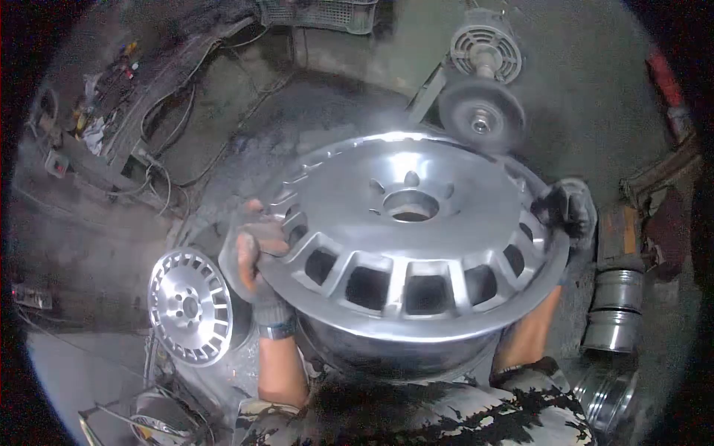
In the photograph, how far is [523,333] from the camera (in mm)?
275

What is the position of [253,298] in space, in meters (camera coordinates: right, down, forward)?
(-0.113, 0.072, 0.219)

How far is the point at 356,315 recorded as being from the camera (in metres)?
0.184

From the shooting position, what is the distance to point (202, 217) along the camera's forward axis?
1.023 m

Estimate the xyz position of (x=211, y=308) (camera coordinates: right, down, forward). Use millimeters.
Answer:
(-535, 281, 673)

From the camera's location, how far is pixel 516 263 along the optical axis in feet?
0.743

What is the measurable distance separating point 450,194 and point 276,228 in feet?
0.919

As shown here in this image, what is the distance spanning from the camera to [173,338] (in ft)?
2.053

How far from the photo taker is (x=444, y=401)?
0.200 meters

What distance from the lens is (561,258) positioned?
0.596 feet

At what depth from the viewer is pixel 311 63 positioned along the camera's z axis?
45.86 inches

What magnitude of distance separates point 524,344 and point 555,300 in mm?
89

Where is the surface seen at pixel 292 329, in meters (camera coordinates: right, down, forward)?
(-0.096, 0.142, 0.302)

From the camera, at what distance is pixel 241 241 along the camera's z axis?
0.207 metres
